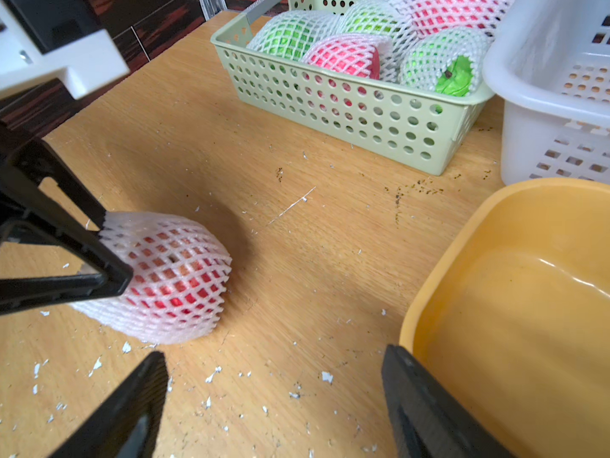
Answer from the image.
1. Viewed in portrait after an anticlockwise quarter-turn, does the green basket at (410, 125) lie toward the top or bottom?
top
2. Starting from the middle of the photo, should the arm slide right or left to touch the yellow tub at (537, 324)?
right
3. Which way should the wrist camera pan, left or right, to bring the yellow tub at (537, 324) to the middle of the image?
right
